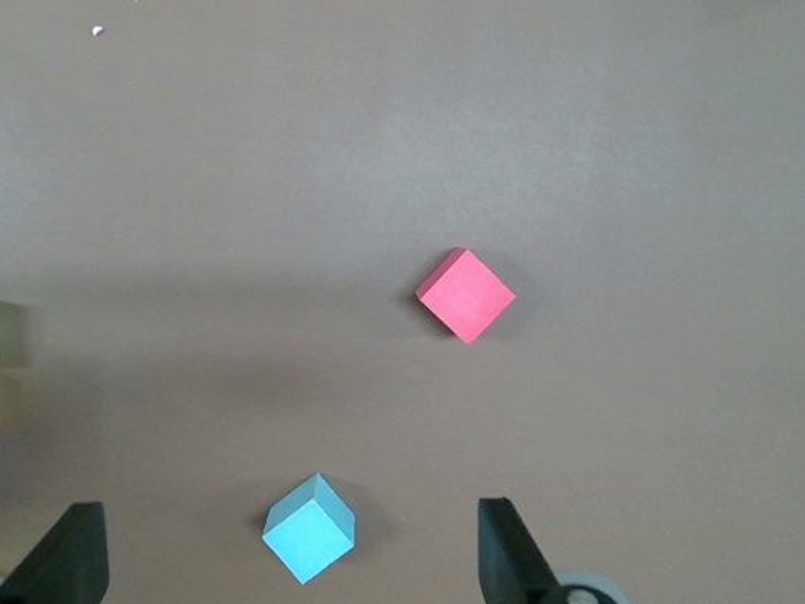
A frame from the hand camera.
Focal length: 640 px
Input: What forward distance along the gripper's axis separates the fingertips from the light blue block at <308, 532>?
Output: Something like 379 millimeters.
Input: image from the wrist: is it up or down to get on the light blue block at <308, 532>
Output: Nudge it down.
